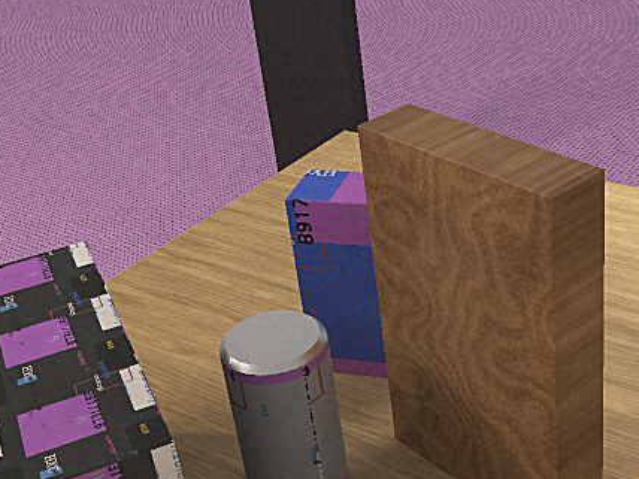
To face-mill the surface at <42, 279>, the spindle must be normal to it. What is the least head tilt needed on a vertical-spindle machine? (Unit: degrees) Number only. 0
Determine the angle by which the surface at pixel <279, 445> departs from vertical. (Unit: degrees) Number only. 0
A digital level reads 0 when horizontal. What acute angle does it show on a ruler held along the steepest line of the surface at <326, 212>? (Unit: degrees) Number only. 90
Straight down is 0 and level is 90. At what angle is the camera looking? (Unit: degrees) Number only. 61
